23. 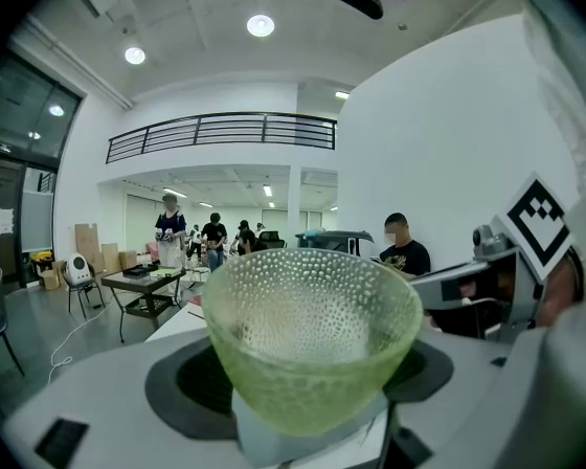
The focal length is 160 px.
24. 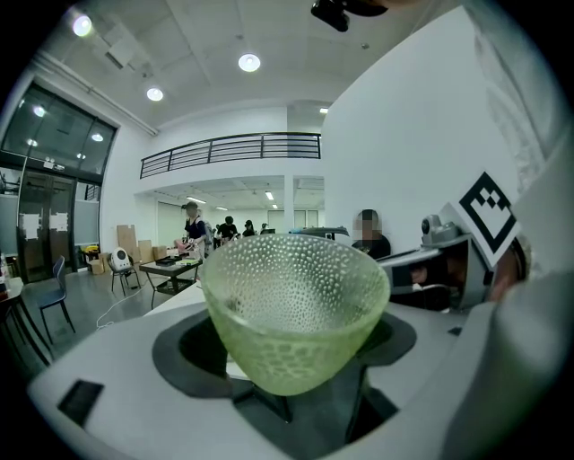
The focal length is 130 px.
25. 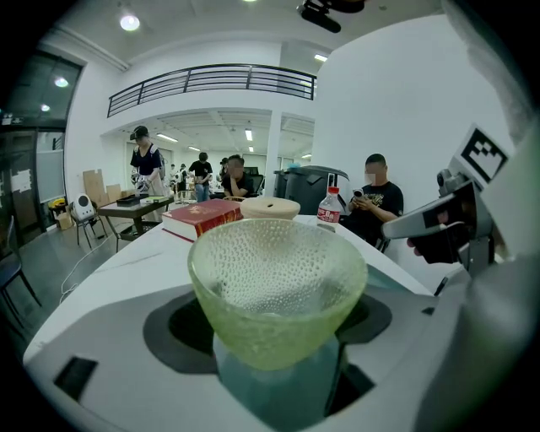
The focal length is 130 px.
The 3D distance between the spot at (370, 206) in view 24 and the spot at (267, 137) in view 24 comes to 11 ft.
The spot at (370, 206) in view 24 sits 4 ft from the camera.
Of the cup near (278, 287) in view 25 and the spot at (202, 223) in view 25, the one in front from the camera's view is the cup near (278, 287) in view 25.
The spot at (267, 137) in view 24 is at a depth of 11 ft.
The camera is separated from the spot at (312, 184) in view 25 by 4 ft.
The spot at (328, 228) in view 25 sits 1 ft from the camera.
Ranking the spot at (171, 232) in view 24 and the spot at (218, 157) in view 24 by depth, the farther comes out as the spot at (171, 232) in view 24.
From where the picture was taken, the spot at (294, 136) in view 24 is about 11 ft away.
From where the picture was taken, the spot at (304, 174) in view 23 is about 12 ft away.
